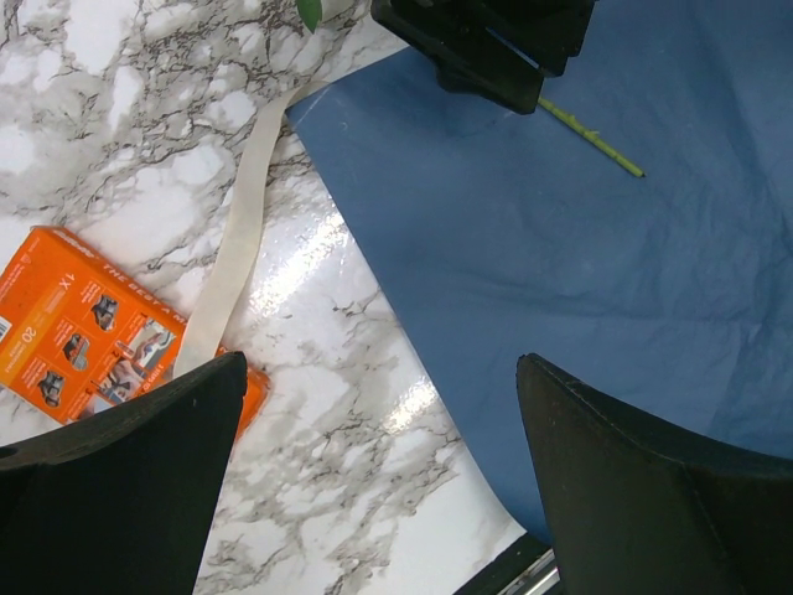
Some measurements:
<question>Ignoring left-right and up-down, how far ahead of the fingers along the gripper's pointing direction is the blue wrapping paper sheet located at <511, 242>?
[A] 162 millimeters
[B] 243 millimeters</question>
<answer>[A] 162 millimeters</answer>
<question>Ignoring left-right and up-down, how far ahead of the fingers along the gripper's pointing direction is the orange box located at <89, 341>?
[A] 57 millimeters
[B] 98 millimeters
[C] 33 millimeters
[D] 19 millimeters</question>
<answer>[B] 98 millimeters</answer>
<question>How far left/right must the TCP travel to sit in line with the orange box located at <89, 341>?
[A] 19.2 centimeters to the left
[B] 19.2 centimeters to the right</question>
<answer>[A] 19.2 centimeters to the left</answer>
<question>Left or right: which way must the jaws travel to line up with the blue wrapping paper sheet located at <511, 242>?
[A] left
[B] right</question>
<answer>[B] right</answer>
